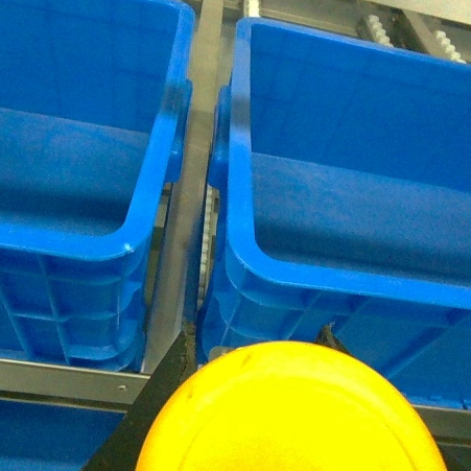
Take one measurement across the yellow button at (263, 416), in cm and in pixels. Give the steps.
Physical size ≈ 4.1 cm
Endpoints: (157, 416), (419, 416)
Size in pixels = 419 − 157 = 262 px
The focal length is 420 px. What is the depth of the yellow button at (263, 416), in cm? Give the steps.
Depth = focal length × physical size / size in pixels = 420 × 4.1 / 262 = 6.6 cm
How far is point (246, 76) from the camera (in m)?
0.347
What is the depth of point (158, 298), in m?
0.363
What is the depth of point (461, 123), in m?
0.481
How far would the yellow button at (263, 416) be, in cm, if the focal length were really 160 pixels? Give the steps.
Depth = focal length × physical size / size in pixels = 160 × 4.1 / 262 = 2.5 cm
